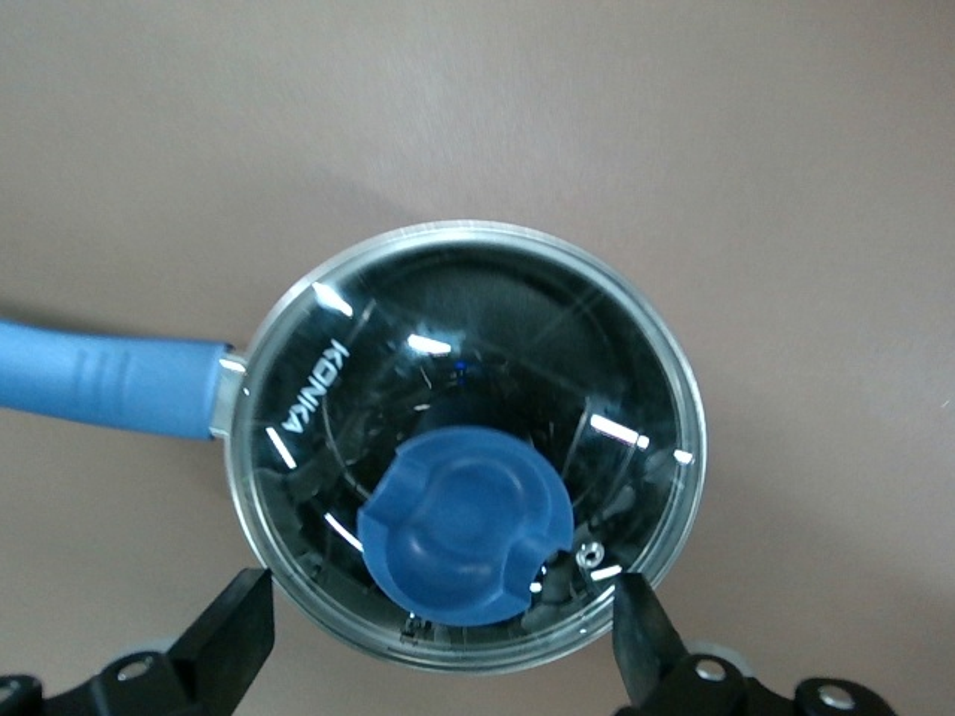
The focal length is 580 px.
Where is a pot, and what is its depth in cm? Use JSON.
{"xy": [463, 448], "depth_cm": 16.2}
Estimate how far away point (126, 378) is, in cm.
21.1
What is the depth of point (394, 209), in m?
0.274
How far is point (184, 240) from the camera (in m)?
0.276
